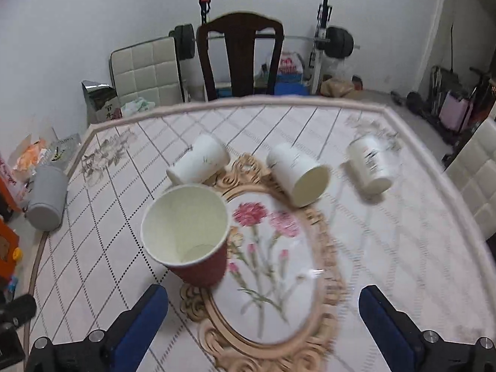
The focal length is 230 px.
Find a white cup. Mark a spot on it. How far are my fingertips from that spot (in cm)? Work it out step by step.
Where the fingertips would meet: pixel (264, 284), depth ≈ 12.9 cm
White cup: pixel (302, 178), depth ≈ 30.8 cm
Ahead = object depth - fingertip depth = 30.8 - 12.9 = 17.9 cm
Right of the fingertips ≈ 5.4 cm
Down from the fingertips ≈ -9.4 cm
Total distance = √(ahead² + right² + down²) = √(17.9² + 5.4² + (-9.4)²) = 20.9 cm
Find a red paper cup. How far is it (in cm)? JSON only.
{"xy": [192, 220], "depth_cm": 24.6}
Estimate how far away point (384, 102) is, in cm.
231.1
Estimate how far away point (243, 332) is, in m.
0.25
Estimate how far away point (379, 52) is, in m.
1.81
